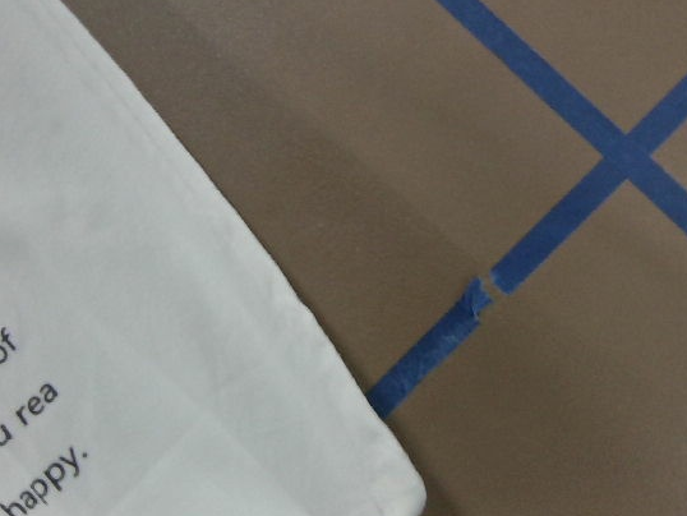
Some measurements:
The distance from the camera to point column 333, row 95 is 20 centimeters.
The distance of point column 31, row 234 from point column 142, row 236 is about 4 centimeters.
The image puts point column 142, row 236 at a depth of 20 centimeters.
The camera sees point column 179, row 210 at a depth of 20 centimeters.
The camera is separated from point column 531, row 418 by 19 centimeters.
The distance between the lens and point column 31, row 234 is 21 centimeters.
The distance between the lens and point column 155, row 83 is 21 centimeters.
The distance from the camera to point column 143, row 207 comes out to 20 centimeters.
